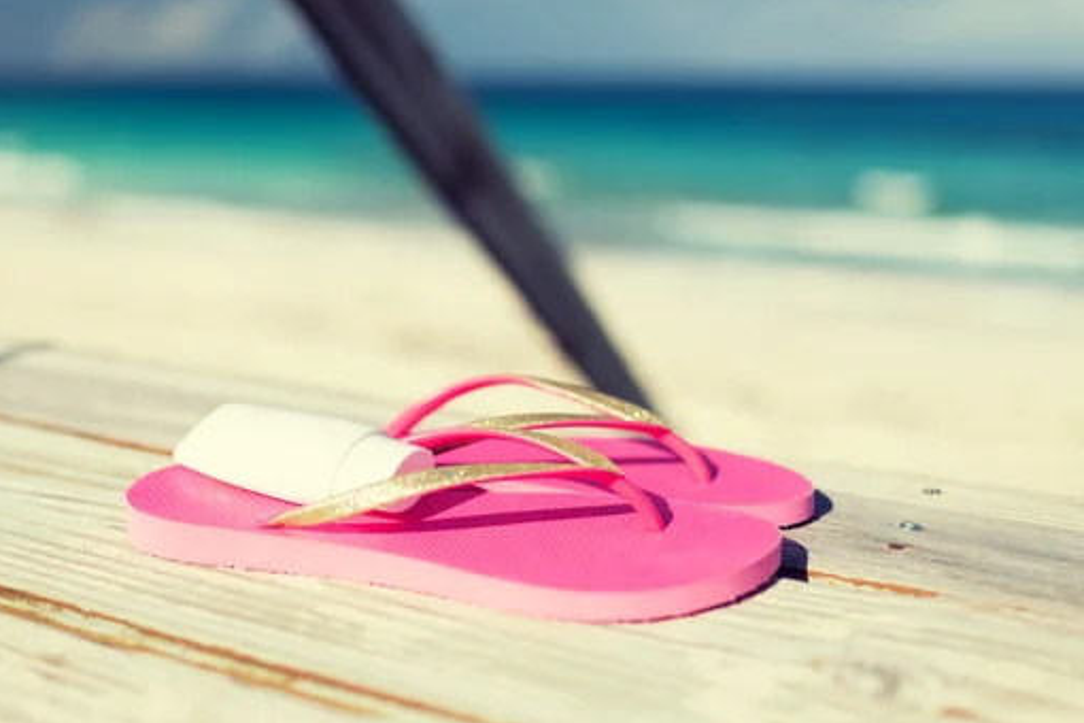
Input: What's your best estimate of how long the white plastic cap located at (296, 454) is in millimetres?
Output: 97 millimetres
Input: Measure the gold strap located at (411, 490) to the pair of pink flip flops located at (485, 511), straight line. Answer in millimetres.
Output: 63 millimetres
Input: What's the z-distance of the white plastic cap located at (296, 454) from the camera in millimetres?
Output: 744 millimetres
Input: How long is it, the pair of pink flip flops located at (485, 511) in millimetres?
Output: 253 millimetres
